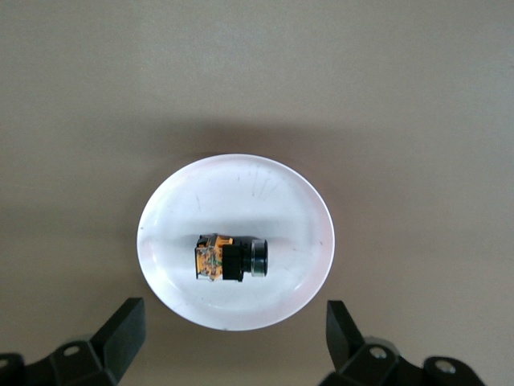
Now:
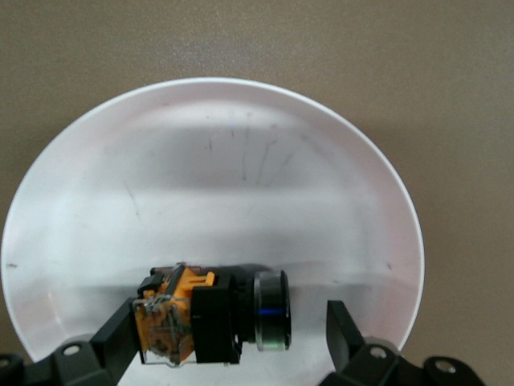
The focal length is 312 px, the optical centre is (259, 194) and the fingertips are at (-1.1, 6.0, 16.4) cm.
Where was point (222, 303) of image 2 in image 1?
[236, 252]
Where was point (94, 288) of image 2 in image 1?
[170, 243]
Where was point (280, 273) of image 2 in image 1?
[264, 241]
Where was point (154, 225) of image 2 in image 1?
[206, 213]
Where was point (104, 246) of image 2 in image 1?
[179, 222]
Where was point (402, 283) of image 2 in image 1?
[326, 251]
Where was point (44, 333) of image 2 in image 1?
[148, 263]
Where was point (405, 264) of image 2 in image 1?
[327, 242]
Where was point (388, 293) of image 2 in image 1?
[319, 256]
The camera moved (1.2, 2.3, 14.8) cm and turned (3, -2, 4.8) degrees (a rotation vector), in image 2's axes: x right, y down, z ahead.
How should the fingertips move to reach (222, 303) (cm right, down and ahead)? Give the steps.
In image 1: (236, 252)
Lens distortion: small
Corrected for the turn = (236, 252) rotated by (-3, 2, -4.8) degrees = (252, 270)
Shift in y = 270 − 303 = -33 px
Pixels from centre = 270 − 194 = 76 px
Depth = (focal length × move down − pixels from centre × move ahead) ÷ shift = (312 × 2.3 − 76 × 14.8) ÷ (-33) = (717.6 − 1124.8) ÷ (-33) = -407.2 ÷ (-33) = 12.3 cm
Right of the camera = (x − centre x) × depth ÷ focal length = (222 − 259) × 12.3 ÷ 312 = -1.5 cm
Down from the camera = (y − centre y) × depth ÷ focal length = (303 − 194) × 12.3 ÷ 312 = 4.3 cm
From the fingertips = (right, down, depth) − fingertips = (-1.5, 4.3, 12.3) − (-1.1, 6.0, 16.4) = (-0.4, -1.7, -4.1) cm
Between the fingers? no
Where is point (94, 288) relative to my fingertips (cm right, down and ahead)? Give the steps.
In image 1: (170, 243)
Lens distortion: small
Corrected for the turn = (170, 243) rotated by (-3, 2, -4.8) degrees = (186, 266)
Shift in x = 186 − 94 = 92 px
Pixels from centre = 186 − 259 = -73 px
Depth = (focal length × move right − pixels from centre × move ahead) ÷ shift = (312 × 1.2 − (-73) × 14.8) ÷ 92 = (374.4 − (-1080.4)) ÷ 92 = 1454.8 ÷ 92 = 15.8 cm
Right of the camera = (x − centre x) × depth ÷ focal length = (94 − 259) × 15.8 ÷ 312 = -8.4 cm
Down from the camera = (y − centre y) × depth ÷ focal length = (288 − 194) × 15.8 ÷ 312 = 4.8 cm
From the fingertips = (right, down, depth) − fingertips = (-8.4, 4.8, 15.8) − (-1.1, 6.0, 16.4) = (-7.3, -1.2, -0.6) cm
Between the fingers? no
